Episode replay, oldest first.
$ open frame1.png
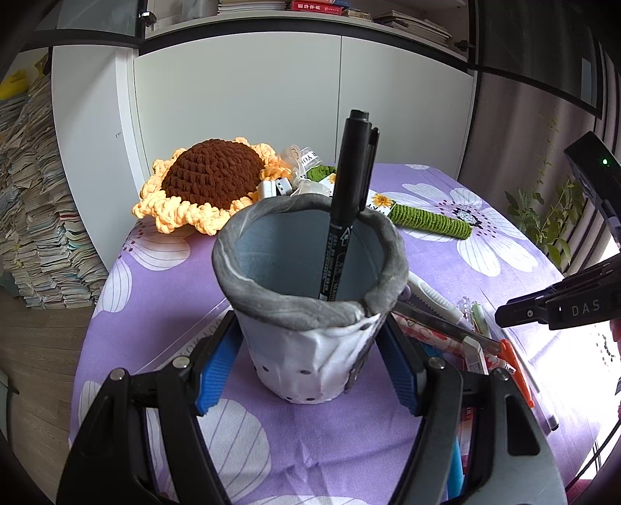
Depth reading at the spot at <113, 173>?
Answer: Approx. 416 millimeters.
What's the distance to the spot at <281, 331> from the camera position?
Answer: Approx. 65 millimeters.
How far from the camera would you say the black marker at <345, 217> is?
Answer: Approx. 81 millimeters.
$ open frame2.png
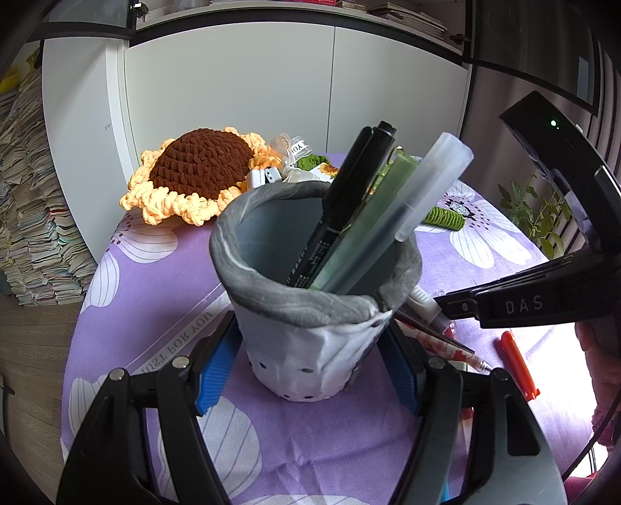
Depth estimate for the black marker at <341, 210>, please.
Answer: Approx. 85 millimeters.
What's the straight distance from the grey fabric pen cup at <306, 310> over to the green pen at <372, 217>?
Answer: Approx. 42 millimeters.
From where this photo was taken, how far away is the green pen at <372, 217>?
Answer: Approx. 79 millimeters.
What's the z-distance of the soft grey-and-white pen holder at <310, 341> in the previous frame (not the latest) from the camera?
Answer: Approx. 68 millimeters.
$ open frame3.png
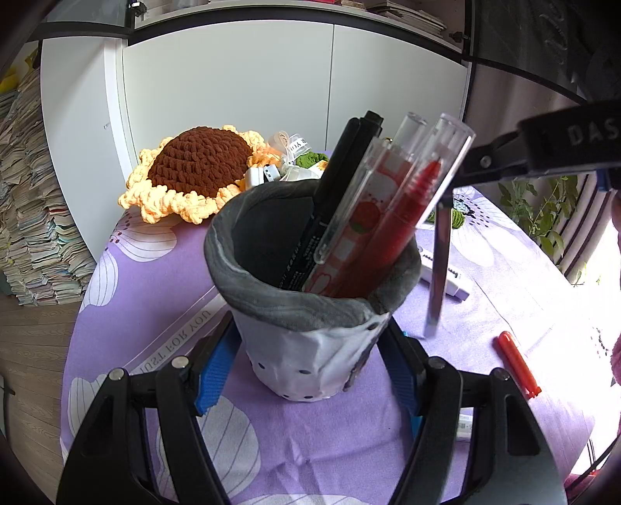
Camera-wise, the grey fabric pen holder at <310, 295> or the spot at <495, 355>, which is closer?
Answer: The grey fabric pen holder at <310, 295>.
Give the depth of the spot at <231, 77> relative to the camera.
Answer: Approx. 424 millimeters.
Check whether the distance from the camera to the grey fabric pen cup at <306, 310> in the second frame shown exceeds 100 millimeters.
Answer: No.
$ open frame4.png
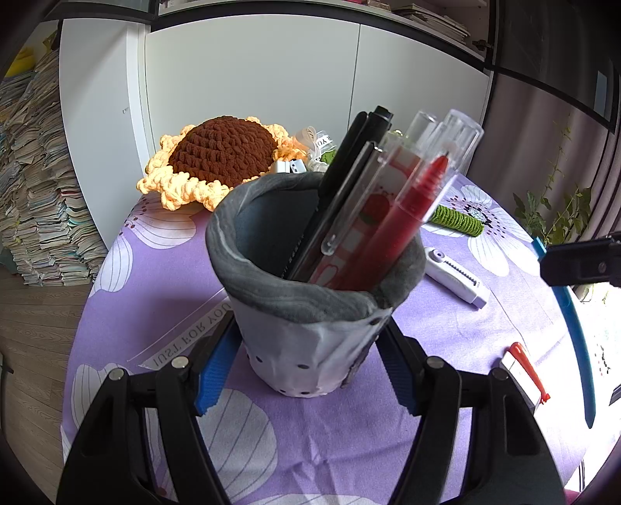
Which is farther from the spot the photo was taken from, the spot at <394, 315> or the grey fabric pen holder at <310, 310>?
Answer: The spot at <394, 315>.
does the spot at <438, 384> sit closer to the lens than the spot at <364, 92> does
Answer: Yes.
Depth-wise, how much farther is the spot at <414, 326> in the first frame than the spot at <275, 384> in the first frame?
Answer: Approx. 47 millimeters.
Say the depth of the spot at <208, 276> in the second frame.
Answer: Approx. 191 millimeters.
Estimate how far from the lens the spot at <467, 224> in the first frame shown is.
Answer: Approx. 255 millimeters.
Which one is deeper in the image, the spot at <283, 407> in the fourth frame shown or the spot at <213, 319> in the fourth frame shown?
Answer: The spot at <213, 319> in the fourth frame shown.
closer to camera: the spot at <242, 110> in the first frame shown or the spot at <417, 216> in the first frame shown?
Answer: The spot at <417, 216> in the first frame shown.
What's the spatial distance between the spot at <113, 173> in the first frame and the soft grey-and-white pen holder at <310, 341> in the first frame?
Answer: Approx. 646 millimeters.
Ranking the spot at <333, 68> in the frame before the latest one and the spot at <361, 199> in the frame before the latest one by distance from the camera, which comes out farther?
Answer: The spot at <333, 68> in the frame before the latest one.
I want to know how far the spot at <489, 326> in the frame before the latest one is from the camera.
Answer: Approx. 156 millimeters.
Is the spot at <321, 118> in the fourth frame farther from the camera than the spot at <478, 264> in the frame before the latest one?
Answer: Yes.
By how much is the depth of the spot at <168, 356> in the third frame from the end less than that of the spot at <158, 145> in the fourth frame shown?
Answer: 352 millimeters.
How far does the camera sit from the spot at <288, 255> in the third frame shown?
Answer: Approx. 116 millimeters.
